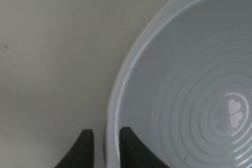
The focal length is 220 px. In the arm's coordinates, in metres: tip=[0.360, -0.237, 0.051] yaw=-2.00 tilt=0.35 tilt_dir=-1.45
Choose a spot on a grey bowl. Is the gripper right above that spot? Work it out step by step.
Grey bowl: at (191, 99)
Spot straight below the gripper: (98, 134)
Gap right in the image ≈ 0.070 m
Gap up in the image ≈ 0.015 m
Image right, in the arm's axes = (cos(yaw), sin(yaw)) = (cos(-2.00), sin(-2.00)) = (-0.416, -0.909)
Image up, in the arm's axes = (-sin(yaw), cos(yaw)) = (0.909, -0.416)
Move = gap right × image right + gap up × image up = 0.070 × (-0.416, -0.909) + 0.015 × (0.909, -0.416) = (-0.015, -0.070) m
Target = tip + move = (0.360, -0.237) + (-0.015, -0.070) = (0.345, -0.307) m
Distance to move = √((-0.015)² + (-0.070)²) = 0.072 m
Lined up (within 0.02 m)? 0.072 ≥ 0.02, so no
